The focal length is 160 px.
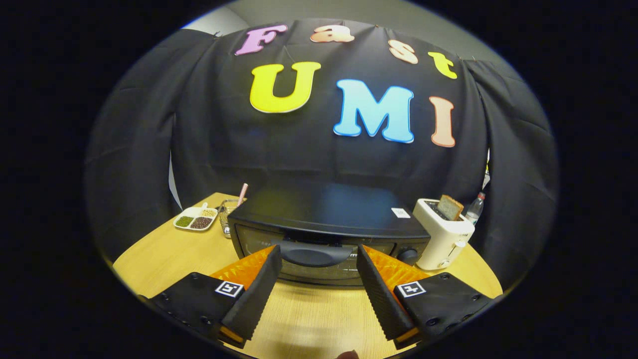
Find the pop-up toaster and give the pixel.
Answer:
(442, 233)

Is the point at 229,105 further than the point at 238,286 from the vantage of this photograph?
Yes

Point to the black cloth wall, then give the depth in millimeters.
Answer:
(319, 164), 640 millimeters

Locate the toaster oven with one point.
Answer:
(326, 234)

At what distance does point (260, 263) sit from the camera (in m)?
0.10

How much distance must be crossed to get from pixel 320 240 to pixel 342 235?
25 millimetres

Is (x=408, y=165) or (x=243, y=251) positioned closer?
(x=243, y=251)

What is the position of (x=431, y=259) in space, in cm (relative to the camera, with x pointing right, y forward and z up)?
(21.9, 23.0, -17.8)

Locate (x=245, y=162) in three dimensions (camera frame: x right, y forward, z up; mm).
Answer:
(-346, 648, 98)

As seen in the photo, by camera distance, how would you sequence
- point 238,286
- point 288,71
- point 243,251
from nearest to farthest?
point 238,286 → point 243,251 → point 288,71

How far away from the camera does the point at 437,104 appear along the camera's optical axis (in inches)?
20.31

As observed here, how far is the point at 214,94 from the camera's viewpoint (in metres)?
0.55

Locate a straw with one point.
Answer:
[242, 193]

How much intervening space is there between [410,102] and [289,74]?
535 mm

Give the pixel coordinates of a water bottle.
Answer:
[474, 208]

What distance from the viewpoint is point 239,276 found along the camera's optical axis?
78 mm

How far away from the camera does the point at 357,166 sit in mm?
637

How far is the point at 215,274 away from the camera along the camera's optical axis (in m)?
0.07

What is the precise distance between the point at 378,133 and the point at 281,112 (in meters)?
0.40

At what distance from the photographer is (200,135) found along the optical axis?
614 millimetres

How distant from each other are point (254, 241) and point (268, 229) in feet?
0.11

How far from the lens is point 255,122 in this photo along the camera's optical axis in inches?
23.33
